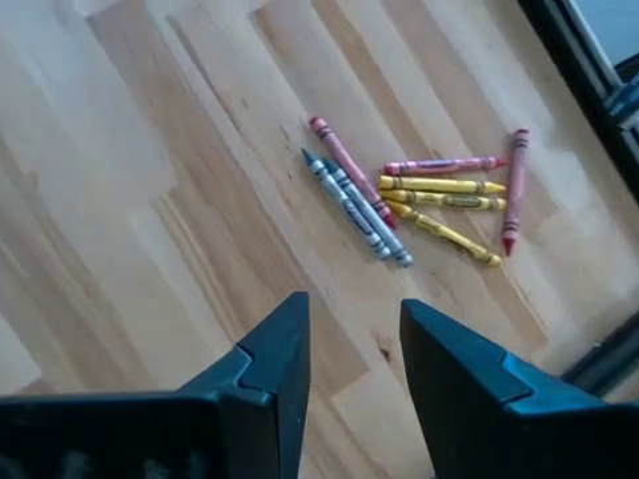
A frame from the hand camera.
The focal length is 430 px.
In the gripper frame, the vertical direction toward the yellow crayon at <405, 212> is down.
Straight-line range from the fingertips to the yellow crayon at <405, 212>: 190 mm.
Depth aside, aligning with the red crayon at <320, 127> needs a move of 15 mm to the left and 26 mm up.
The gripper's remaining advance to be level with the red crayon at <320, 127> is 195 mm.
